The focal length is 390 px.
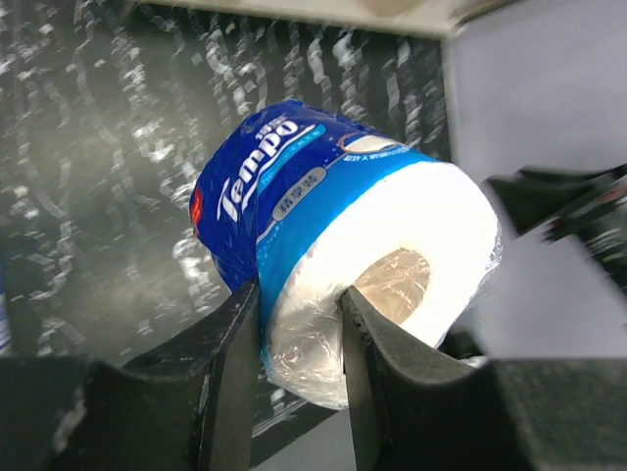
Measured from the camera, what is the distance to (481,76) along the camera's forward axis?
68.4 centimetres

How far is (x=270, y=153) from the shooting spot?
14.6 cm

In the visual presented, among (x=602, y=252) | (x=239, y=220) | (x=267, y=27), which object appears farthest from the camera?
(x=267, y=27)

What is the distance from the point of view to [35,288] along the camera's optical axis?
370 millimetres

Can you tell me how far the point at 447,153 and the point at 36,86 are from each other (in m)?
0.612

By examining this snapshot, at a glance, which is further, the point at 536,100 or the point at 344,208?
the point at 536,100

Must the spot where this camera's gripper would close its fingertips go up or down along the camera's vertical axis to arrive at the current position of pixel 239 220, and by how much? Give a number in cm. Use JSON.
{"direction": "up", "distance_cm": 2.6}

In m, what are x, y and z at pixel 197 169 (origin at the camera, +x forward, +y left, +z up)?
(0.445, 0.127, 0.080)

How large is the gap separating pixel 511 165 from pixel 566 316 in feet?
0.970

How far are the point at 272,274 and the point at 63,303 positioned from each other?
353 millimetres

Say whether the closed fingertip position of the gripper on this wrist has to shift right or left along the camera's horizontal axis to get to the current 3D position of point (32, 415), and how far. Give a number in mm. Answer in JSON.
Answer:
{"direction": "left", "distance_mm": 20}

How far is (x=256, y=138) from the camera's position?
15.4cm

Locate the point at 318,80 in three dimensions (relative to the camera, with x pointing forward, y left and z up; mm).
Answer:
(525, -17, 215)

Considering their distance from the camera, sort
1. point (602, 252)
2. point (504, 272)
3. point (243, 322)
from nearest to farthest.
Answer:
point (243, 322) < point (602, 252) < point (504, 272)

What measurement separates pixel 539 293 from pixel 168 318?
66.9cm

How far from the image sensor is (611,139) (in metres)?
0.563

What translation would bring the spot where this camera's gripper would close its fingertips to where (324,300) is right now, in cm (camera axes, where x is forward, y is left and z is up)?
(-2.1, -0.8, -0.2)

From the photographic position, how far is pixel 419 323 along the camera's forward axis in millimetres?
169

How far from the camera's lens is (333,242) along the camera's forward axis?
0.395 ft

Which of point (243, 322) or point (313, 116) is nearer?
point (243, 322)

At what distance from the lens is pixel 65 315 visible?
387 mm

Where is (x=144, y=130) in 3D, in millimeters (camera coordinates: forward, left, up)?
(409, 174, 115)

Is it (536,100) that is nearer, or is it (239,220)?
(239,220)

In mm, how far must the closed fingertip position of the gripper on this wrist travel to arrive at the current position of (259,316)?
49

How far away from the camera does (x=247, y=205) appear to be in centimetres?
14.4

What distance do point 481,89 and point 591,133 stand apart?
0.196 m

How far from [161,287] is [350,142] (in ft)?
1.191
